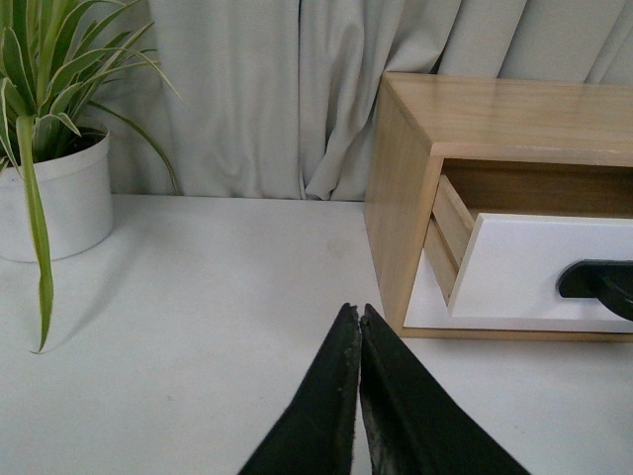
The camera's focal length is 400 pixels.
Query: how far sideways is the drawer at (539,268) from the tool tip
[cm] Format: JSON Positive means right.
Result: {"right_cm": 13.1}
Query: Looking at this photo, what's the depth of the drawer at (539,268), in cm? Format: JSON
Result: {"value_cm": 24.5}
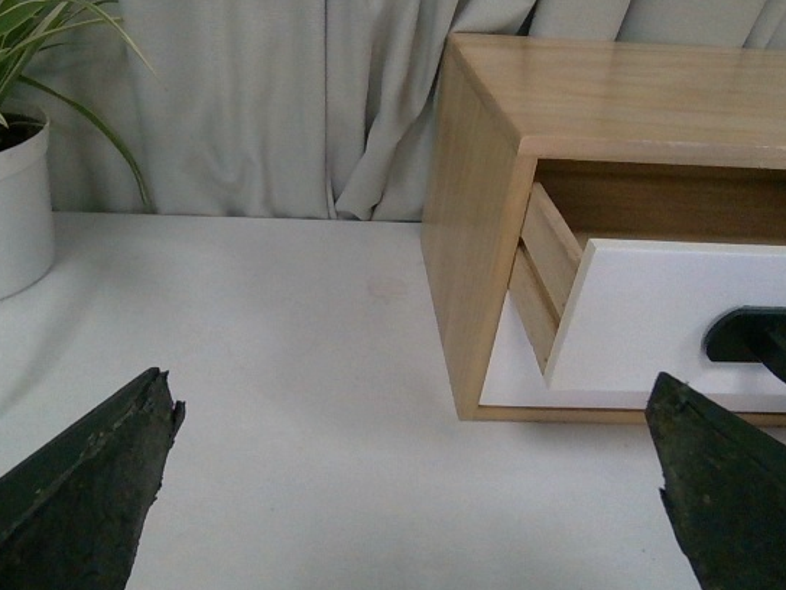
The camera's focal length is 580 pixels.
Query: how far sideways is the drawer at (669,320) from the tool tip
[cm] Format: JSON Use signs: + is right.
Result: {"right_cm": 12.7}
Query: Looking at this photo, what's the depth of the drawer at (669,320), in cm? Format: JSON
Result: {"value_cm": 24.4}
